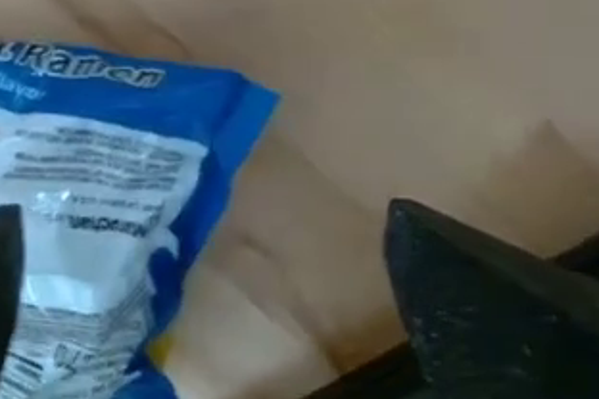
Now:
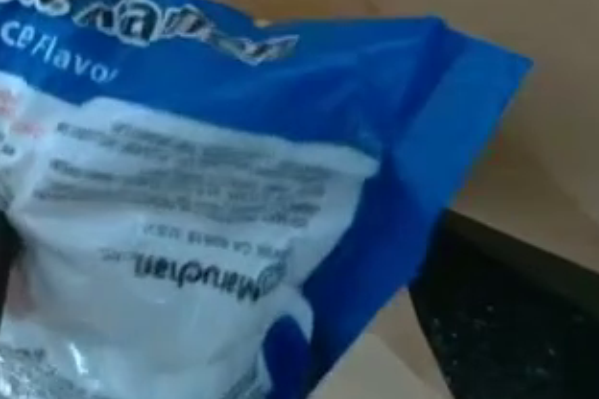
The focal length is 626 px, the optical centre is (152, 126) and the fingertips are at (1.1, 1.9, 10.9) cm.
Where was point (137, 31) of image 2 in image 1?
[58, 69]
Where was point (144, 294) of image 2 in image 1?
[74, 238]
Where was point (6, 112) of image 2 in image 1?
out of view
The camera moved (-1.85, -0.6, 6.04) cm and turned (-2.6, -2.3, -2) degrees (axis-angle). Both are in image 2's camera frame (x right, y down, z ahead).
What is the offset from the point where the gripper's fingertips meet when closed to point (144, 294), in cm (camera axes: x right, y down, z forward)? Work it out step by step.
In image 1: (74, 238)
Lens distortion: small
With the camera's turn undone = (74, 238) rotated by (2.6, 2.3, 2) degrees = (97, 206)
Disparity in y = 206 - 294 = -88 px
Pixels from centre = 206 - 126 = 80 px
Depth = (focal length × move down - pixels from centre × move ahead) / disparity = (626 × (-0.6) - 80 × 6.04) / (-88) = (-375.6 - 483.2) / (-88) = -858.8 / (-88) = 9.8 cm
Right of the camera = (x - centre x) × depth / focal length = (144 - 152) × 9.8 / 626 = -0.1 cm
Down from the camera = (y - centre y) × depth / focal length = (294 - 126) × 9.8 / 626 = 2.6 cm
Offset = (right, down, depth) - fingertips = (-0.1, 2.6, 9.8) - (1.1, 1.9, 10.9) = (-1.2, 0.7, -1.1) cm
Between the fingers? yes
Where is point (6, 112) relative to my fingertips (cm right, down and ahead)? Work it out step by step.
In image 1: out of view, so can't triangulate
Depth ≈ 9.5 cm
Right of the camera = (x - centre x) × depth / focal length = (6 - 152) × 9.5 / 626 = -2.2 cm
Down from the camera = (y - centre y) × depth / focal length = (112 - 126) × 9.5 / 626 = -0.2 cm
Offset = (right, down, depth) - fingertips = (-2.2, -0.2, 9.5) - (1.1, 1.9, 10.9) = (-3.3, -2.1, -1.4) cm
Between the fingers? no
